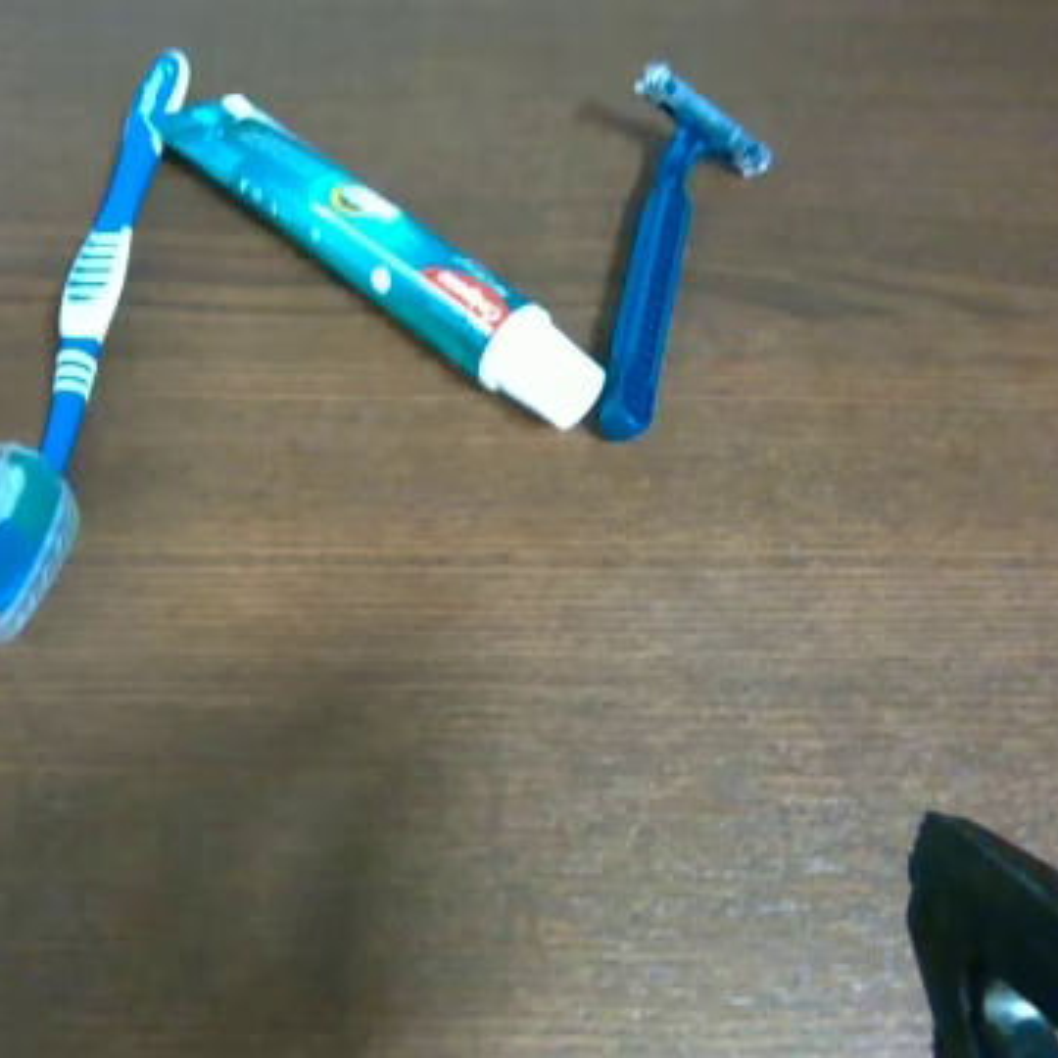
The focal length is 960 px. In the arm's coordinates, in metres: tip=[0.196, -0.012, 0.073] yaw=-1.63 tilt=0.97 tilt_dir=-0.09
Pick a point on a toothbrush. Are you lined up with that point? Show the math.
Toothbrush: at (98, 274)
Spot straight below the gripper: (388, 971)
Offset right in the image ≈ -0.075 m
Offset up in the image ≈ 0.157 m
Image right, in the arm's axes = (cos(yaw), sin(yaw)) = (cos(-1.63), sin(-1.63)) = (-0.059, -0.998)
Image up, in the arm's axes = (-sin(yaw), cos(yaw)) = (0.998, -0.059)
Move = offset right · image right + offset up · image up = -0.075 · (-0.059, -0.998) + 0.157 · (0.998, -0.059) = (0.161, 0.066) m
Goal = tip + move = (0.196, -0.012) + (0.161, 0.066) = (0.357, 0.054) m
Length of the move = √(0.161² + 0.066²) = 0.174 m
Lined up (within 0.02 m)? 0.174 ≥ 0.02, so no
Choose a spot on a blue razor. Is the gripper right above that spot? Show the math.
Blue razor: at (712, 136)
Spot straight below the gripper: (388, 971)
Offset right in the image ≈ 0.089 m
Offset up in the image ≈ 0.214 m
Image right, in the arm's axes = (cos(yaw), sin(yaw)) = (cos(-1.63), sin(-1.63)) = (-0.059, -0.998)
Image up, in the arm's axes = (-sin(yaw), cos(yaw)) = (0.998, -0.059)
Move = offset right · image right + offset up · image up = 0.089 · (-0.059, -0.998) + 0.214 · (0.998, -0.059) = (0.208, -0.101) m
Goal = tip + move = (0.196, -0.012) + (0.208, -0.101) = (0.404, -0.113) m
Length of the move = √(0.208² + (-0.101)²) = 0.231 m
Lined up (within 0.02 m)? 0.231 ≥ 0.02, so no
